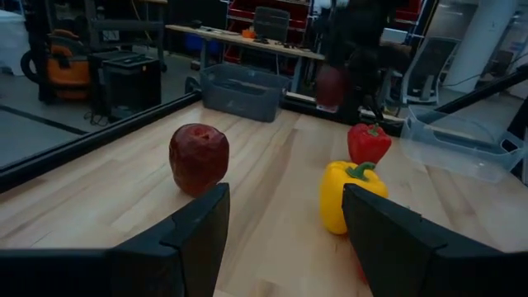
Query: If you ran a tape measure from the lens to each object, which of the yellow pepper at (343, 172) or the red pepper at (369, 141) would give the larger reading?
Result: the red pepper
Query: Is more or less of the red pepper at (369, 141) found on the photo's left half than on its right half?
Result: less
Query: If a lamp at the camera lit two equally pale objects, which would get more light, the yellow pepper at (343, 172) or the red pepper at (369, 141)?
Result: the yellow pepper
